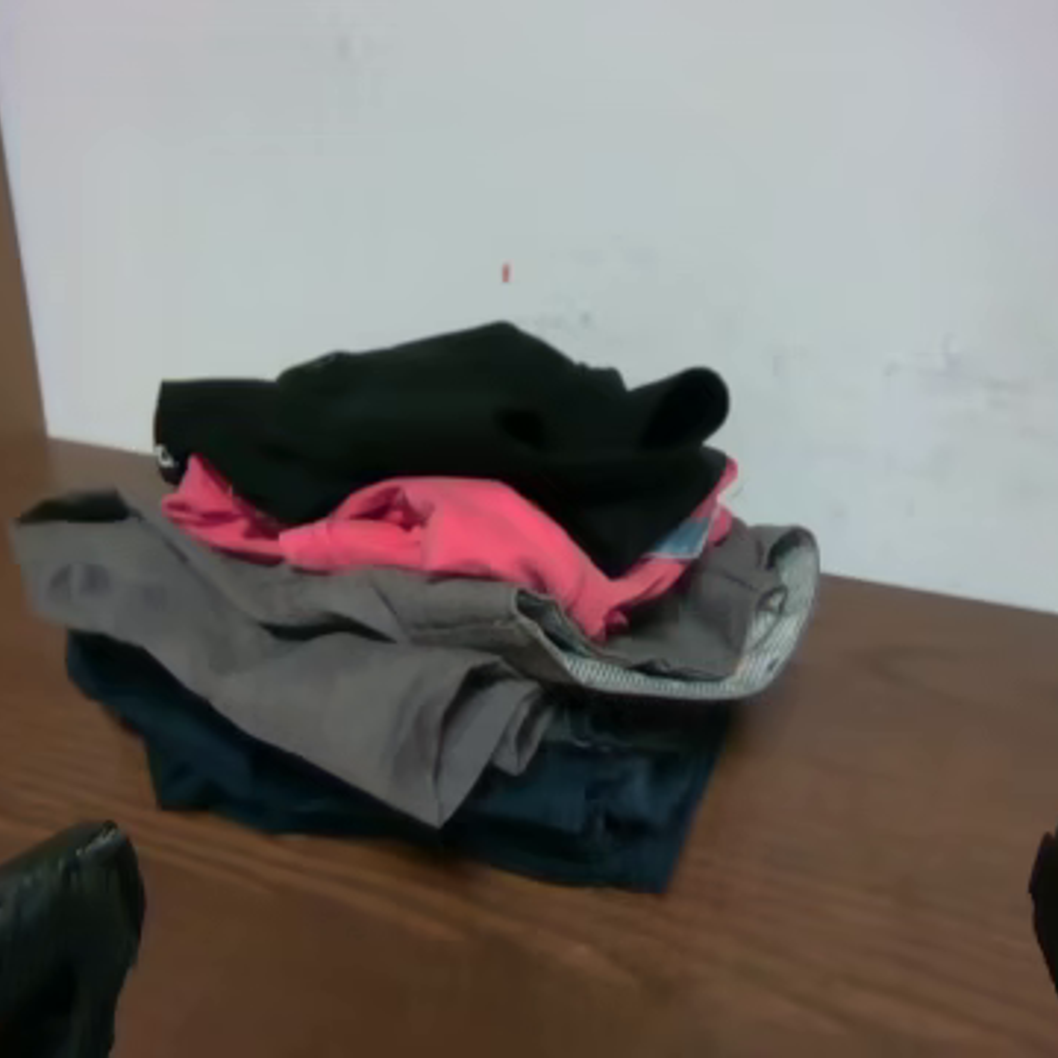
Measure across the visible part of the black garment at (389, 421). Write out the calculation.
Actual span ≈ 24.4 cm
Opposite edges: (163, 384), (717, 475)
Span in pixels = √((717 − 163)² + (475 − 384)²) = 561 px
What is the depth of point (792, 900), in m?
0.374
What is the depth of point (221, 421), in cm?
37.4
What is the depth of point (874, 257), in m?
0.557
